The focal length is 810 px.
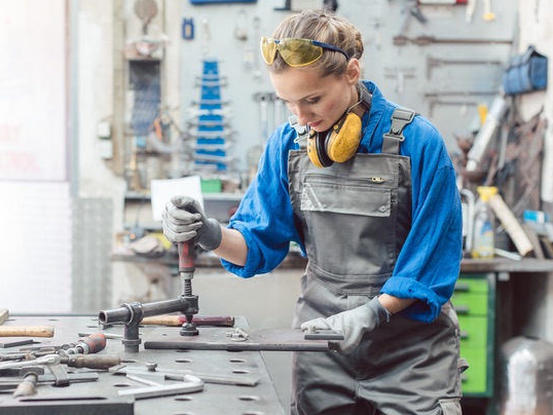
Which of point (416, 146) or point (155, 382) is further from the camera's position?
point (416, 146)

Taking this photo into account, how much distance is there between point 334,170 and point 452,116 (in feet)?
8.53

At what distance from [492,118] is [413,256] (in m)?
2.60

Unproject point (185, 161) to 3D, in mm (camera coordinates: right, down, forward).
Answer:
(-474, -238, 4189)

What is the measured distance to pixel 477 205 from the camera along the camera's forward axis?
3.85 m

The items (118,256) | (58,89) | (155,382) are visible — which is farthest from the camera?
(58,89)

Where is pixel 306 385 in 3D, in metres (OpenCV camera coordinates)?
(0.07, 0.41, 1.87)

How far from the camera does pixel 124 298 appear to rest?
425cm

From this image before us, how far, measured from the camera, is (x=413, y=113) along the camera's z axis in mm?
1796

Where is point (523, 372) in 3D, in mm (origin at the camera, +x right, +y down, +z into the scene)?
(1112, 742, 3625)

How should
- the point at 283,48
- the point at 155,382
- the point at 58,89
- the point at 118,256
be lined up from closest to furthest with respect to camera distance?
1. the point at 155,382
2. the point at 283,48
3. the point at 118,256
4. the point at 58,89

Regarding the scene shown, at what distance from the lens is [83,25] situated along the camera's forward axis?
4.15 metres

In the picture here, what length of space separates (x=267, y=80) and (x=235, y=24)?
0.34 meters

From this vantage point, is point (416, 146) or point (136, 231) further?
point (136, 231)

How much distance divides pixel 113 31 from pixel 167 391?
10.3 feet

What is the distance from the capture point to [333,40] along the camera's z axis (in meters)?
1.70

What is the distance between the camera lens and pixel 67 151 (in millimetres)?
4408

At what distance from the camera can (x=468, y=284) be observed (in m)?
3.64

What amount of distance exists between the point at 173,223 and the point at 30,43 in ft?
10.1

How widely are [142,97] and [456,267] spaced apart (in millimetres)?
2797

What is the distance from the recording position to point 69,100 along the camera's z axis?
4.34 meters

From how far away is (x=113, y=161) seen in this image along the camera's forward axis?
4.22m

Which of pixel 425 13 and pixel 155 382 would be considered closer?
pixel 155 382
